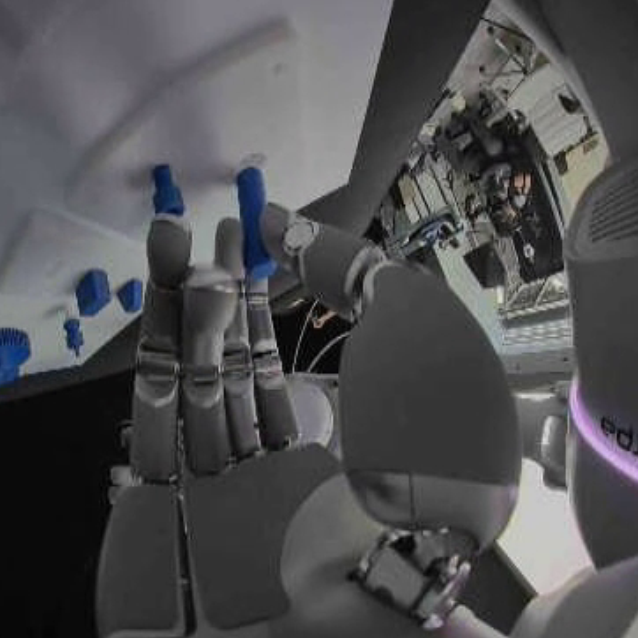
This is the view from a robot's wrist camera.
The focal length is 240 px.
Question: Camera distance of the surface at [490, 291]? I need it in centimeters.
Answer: 272.3 centimetres.

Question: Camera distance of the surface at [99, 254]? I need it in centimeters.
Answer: 10.0 centimetres.

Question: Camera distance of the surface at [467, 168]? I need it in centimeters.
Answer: 173.4 centimetres.

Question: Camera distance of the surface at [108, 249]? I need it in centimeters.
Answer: 10.2 centimetres.

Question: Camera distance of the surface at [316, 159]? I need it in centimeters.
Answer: 15.5 centimetres.

